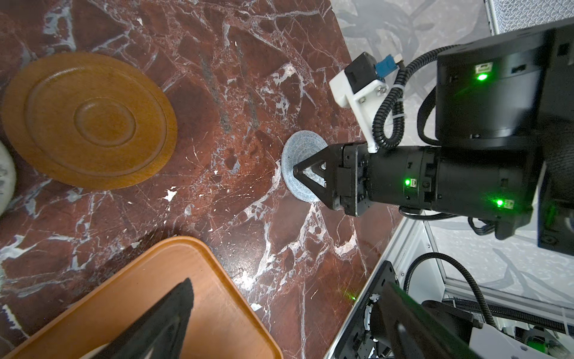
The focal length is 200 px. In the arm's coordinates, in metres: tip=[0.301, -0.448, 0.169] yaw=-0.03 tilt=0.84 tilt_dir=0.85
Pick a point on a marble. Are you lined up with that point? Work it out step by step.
Marble: at (242, 61)
Where the gripper would land if lowered vertically: (204, 249)
Gap right in the image ~ 0.039 m
Gap up in the image ~ 0.217 m
Image right, in the arm's axes = (cos(yaw), sin(yaw)) = (cos(-0.03), sin(-0.03)) = (1.000, -0.030)
Image up, in the arm's axes = (-sin(yaw), cos(yaw)) = (0.030, 1.000)
Move = gap right * image right + gap up * image up = 0.039 * (1.000, -0.030) + 0.217 * (0.030, 1.000) = (0.046, 0.216) m
Goal = tip + move = (0.301, -0.448) + (0.046, 0.216) = (0.347, -0.232) m
Distance to move = sqrt(0.046**2 + 0.216**2) = 0.221 m
Lined up (within 0.02 m)? 0.221 >= 0.02, so no
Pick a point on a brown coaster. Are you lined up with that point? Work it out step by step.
Brown coaster: at (88, 116)
Where the gripper would land if lowered vertically: (204, 249)
Gap right in the image ~ -0.097 m
Gap up in the image ~ 0.110 m
Image right, in the arm's axes = (cos(yaw), sin(yaw)) = (cos(-0.03), sin(-0.03)) = (1.000, -0.030)
Image up, in the arm's axes = (-sin(yaw), cos(yaw)) = (0.030, 1.000)
Move = gap right * image right + gap up * image up = -0.097 * (1.000, -0.030) + 0.110 * (0.030, 1.000) = (-0.094, 0.113) m
Goal = tip + move = (0.301, -0.448) + (-0.094, 0.113) = (0.207, -0.335) m
Distance to move = sqrt((-0.094)**2 + 0.113**2) = 0.147 m
Lined up (within 0.02 m)? 0.147 >= 0.02, so no
